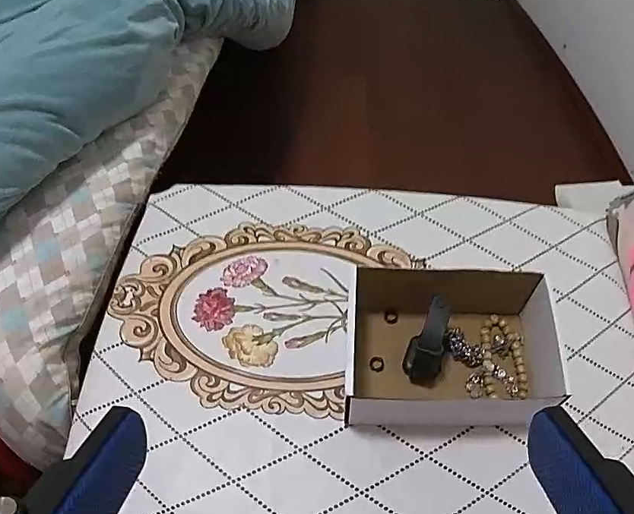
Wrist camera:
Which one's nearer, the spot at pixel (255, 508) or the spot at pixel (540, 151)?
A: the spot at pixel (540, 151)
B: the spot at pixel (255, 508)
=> B
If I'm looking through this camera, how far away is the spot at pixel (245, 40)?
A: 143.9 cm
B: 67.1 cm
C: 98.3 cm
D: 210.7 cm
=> C
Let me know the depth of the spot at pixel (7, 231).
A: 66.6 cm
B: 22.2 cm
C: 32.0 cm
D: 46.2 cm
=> D
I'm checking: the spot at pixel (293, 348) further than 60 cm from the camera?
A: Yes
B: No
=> B
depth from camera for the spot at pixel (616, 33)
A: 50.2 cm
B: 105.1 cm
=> B
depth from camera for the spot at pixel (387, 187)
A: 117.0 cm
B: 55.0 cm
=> A
